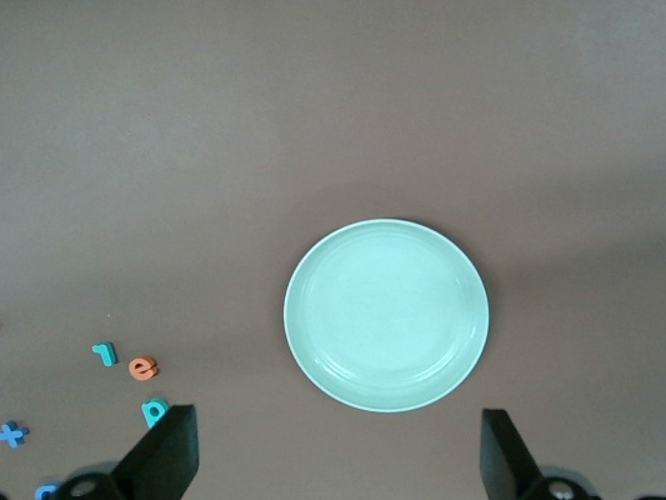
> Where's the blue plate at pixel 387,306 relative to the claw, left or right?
right
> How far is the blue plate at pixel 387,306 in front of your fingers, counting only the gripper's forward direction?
0.319 m
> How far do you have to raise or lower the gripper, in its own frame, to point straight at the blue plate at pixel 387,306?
down by 0.041 m
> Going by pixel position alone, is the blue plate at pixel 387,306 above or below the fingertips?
above
